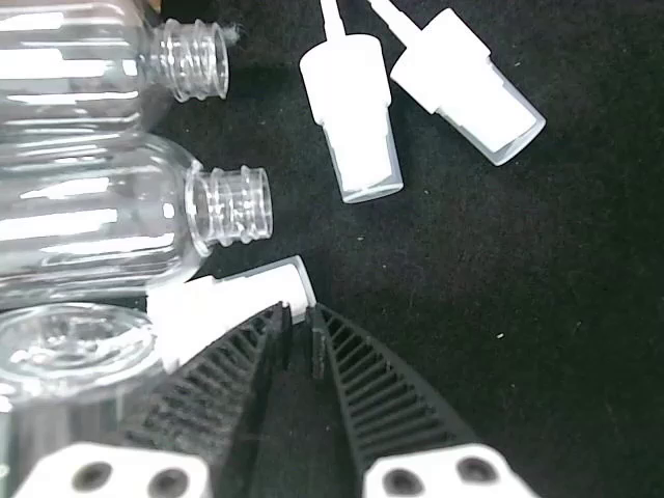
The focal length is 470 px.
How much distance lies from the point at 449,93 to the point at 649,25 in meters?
0.073

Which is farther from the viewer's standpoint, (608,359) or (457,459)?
(608,359)

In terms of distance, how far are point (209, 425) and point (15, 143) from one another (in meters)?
0.088

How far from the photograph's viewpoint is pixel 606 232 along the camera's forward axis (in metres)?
0.157

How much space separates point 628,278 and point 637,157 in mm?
41

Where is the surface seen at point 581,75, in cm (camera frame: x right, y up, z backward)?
(8.5, 5.6, -15.7)

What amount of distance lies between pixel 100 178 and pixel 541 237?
0.136m

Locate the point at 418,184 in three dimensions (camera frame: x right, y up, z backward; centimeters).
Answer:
(3.1, 2.0, -15.9)

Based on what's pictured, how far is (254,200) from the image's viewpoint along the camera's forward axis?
4.97 inches

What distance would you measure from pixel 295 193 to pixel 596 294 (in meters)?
0.106

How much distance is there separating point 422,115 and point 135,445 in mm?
128

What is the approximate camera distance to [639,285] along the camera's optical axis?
0.512ft

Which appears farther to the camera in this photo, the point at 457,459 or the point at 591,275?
the point at 591,275

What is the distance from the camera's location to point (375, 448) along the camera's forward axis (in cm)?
8.4

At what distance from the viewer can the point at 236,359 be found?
0.347 feet

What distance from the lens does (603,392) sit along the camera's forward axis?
154mm

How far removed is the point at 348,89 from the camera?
0.146m

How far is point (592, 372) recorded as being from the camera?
0.155 metres

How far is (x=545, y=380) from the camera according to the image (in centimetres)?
15.6

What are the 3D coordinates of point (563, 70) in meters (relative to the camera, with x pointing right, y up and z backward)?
(0.079, 0.058, -0.157)
